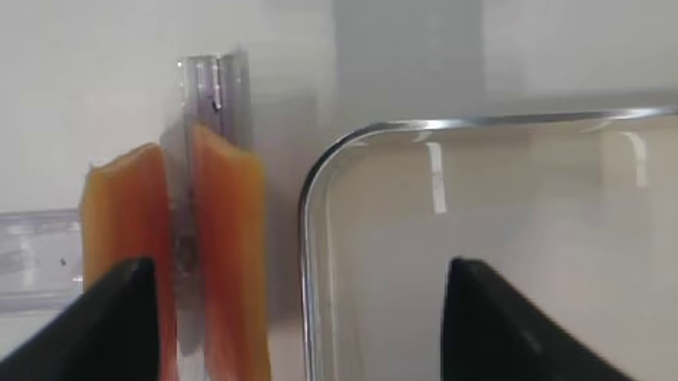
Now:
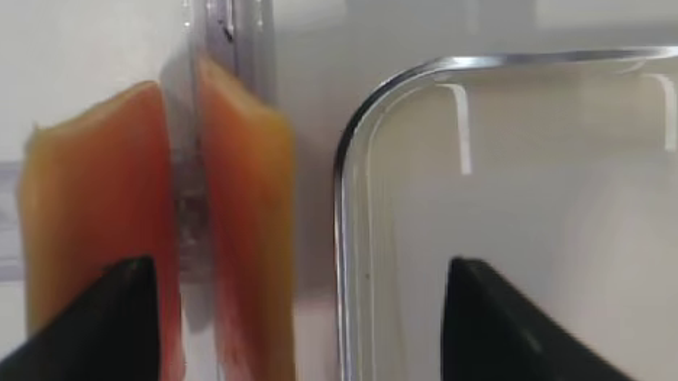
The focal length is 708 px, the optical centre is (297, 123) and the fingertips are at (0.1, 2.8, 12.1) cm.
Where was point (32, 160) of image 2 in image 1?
[88, 187]
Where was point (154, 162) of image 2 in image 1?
[158, 207]
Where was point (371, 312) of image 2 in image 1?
[333, 334]
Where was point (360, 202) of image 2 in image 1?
[321, 240]
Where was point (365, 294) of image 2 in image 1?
[327, 321]
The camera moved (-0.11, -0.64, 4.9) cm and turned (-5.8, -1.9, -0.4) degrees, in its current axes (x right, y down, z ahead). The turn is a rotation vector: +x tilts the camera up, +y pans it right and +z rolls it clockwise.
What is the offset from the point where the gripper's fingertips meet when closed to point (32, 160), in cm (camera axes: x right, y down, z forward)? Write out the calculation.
In image 1: (88, 187)
Lens distortion: small
Corrected for the turn = (88, 187) rotated by (5.8, 1.9, 0.4) degrees = (114, 114)
Disparity in x = 114 − 32 = 82 px
Pixels from centre = 114 − 297 = -183 px
Depth = (focal length × move right − pixels from centre × move ahead) ÷ disparity = (708 × (-0.11) − (-183) × 4.9) ÷ 82 = (-77.88 − (-896.7)) ÷ 82 = 818.82 ÷ 82 = 10.0 cm
Right of the camera = (x − centre x) × depth ÷ focal length = (32 − 297) × 10.0 ÷ 708 = -3.7 cm
Down from the camera = (y − centre y) × depth ÷ focal length = (160 − 123) × 10.0 ÷ 708 = 0.5 cm
Offset = (right, down, depth) − fingertips = (-3.7, 0.5, 10.0) − (0.1, 2.8, 12.1) = (-3.8, -2.3, -2.1) cm
Between the fingers? no
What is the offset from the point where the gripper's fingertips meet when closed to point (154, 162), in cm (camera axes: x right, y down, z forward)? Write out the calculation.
In image 1: (158, 207)
Lens distortion: small
Corrected for the turn = (158, 207) rotated by (5.8, 1.9, 0.4) degrees = (183, 134)
Disparity in x = 183 − 154 = 29 px
Pixels from centre = 183 − 297 = -114 px
Depth = (focal length × move right − pixels from centre × move ahead) ÷ disparity = (708 × (-0.11) − (-114) × 4.9) ÷ 29 = (-77.88 − (-558.6)) ÷ 29 = 480.72 ÷ 29 = 16.6 cm
Right of the camera = (x − centre x) × depth ÷ focal length = (154 − 297) × 16.6 ÷ 708 = -3.4 cm
Down from the camera = (y − centre y) × depth ÷ focal length = (162 − 123) × 16.6 ÷ 708 = 0.9 cm
Offset = (right, down, depth) − fingertips = (-3.4, 0.9, 16.6) − (0.1, 2.8, 12.1) = (-3.5, -1.9, 4.5) cm
Between the fingers? no
